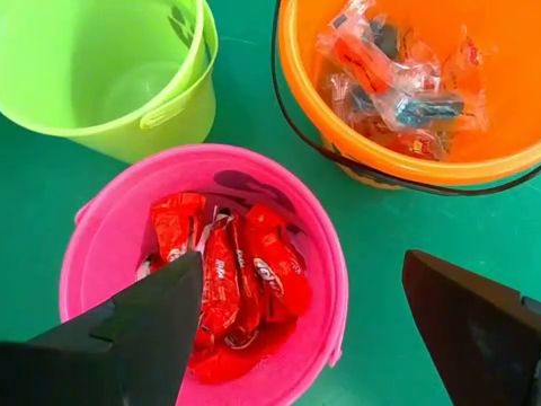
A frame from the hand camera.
Prompt: from the fingertips to the red candy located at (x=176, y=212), what's the x, y, z offset in centimetres? axes are x forward, y right, z up.
Response: (13.2, -7.6, 1.3)

